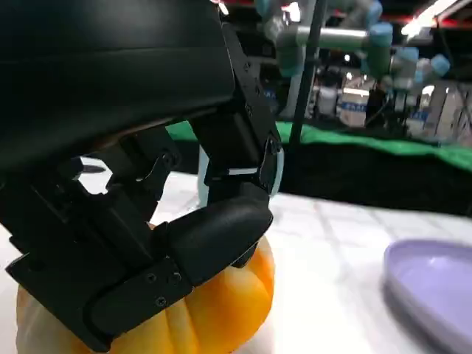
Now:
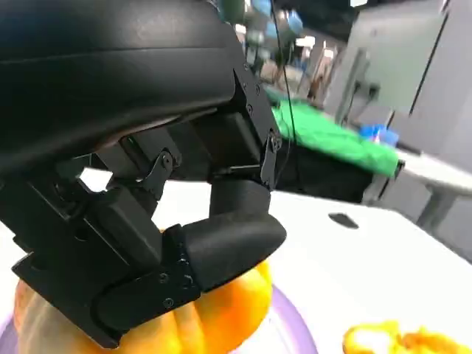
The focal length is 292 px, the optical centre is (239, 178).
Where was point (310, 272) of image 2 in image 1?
out of view
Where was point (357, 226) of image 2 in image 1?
out of view
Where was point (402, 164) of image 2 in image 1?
out of view
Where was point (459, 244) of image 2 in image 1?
out of view
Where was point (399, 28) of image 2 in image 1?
out of view
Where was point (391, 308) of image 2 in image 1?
out of view
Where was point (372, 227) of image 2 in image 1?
out of view
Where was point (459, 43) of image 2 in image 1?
out of view
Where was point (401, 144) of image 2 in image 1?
out of view
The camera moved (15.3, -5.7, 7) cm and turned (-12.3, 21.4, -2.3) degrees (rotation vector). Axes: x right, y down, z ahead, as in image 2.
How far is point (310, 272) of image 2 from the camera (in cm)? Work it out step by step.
Same point in image 1: out of view, so can't triangulate
Depth by eye ≈ 34.4 cm
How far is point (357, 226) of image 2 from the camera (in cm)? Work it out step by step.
Same point in image 1: out of view, so can't triangulate
Depth by eye ≈ 51.7 cm
